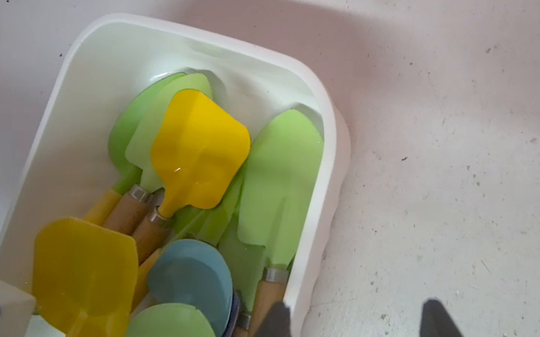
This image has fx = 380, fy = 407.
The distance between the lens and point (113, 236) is 0.29 meters.
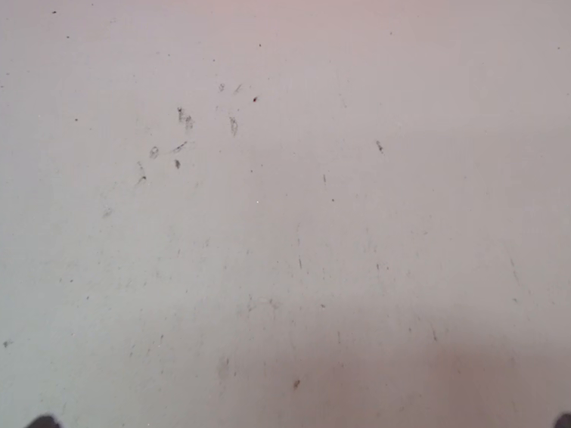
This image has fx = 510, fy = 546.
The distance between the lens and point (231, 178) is 0.23 meters.
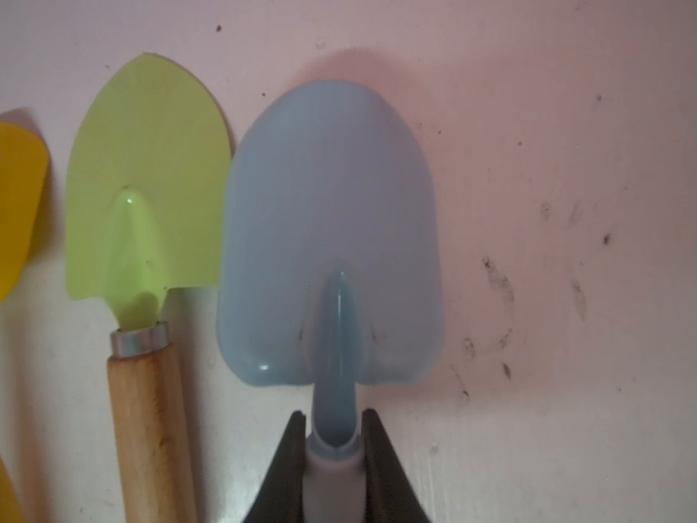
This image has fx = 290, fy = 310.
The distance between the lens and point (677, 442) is 0.10 meters.
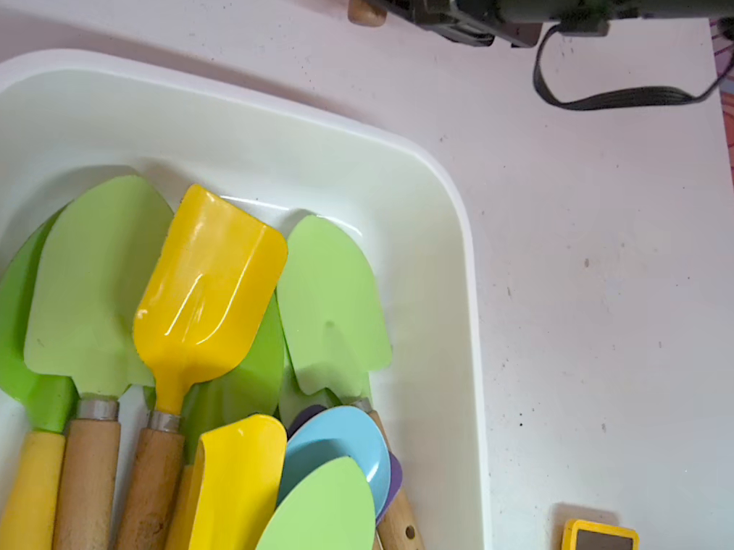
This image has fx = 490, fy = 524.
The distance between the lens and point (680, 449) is 0.52 meters.
